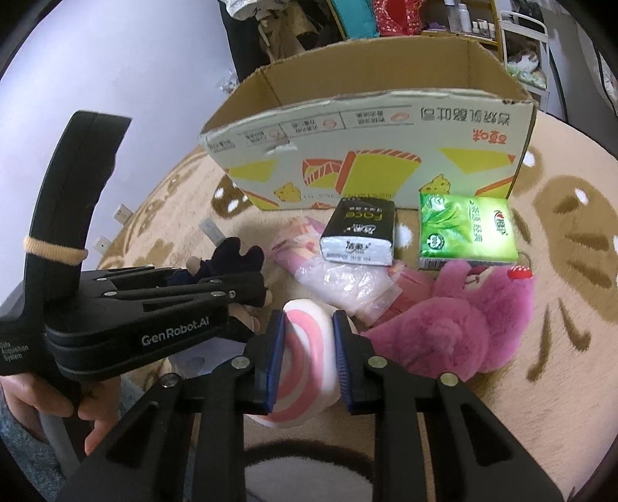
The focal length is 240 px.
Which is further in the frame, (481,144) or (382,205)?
(382,205)

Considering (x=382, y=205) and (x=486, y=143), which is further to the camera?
(x=382, y=205)

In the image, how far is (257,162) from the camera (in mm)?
178

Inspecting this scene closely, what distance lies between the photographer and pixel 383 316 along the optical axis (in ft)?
0.46

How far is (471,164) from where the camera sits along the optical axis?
0.12m

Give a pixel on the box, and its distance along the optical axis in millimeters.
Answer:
(370, 154), 144 millimeters

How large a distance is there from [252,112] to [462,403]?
28.2 centimetres

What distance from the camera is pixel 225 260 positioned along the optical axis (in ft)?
0.54

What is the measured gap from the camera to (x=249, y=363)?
3.01 inches

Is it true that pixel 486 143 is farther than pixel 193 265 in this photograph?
No

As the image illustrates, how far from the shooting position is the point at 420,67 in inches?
6.54

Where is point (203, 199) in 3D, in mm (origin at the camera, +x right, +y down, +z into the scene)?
(-152, -82, 314)

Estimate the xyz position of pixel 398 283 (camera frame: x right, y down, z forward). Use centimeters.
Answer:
(5.7, 1.7, 14.3)

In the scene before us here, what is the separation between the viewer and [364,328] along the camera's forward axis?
15.3cm

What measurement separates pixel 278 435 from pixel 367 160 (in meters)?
0.21

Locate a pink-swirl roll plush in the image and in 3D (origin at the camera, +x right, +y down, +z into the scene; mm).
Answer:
(309,343), at (0, 40, 104)

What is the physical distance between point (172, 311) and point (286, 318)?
0.180ft

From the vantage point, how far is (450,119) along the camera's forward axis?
99mm

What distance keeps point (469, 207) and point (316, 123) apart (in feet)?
0.39
